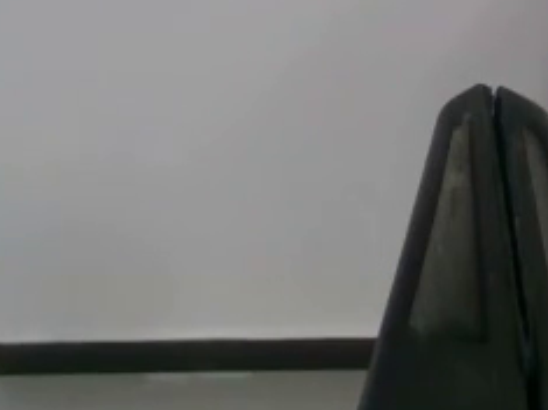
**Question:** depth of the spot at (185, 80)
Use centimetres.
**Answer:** 76cm

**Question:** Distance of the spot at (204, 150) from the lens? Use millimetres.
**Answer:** 833mm

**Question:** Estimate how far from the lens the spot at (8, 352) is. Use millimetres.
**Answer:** 1147mm

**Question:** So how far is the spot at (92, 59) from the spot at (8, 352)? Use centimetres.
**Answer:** 55cm

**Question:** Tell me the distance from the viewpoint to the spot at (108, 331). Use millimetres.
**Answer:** 1112mm

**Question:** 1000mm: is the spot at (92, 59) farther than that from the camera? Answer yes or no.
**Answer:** No

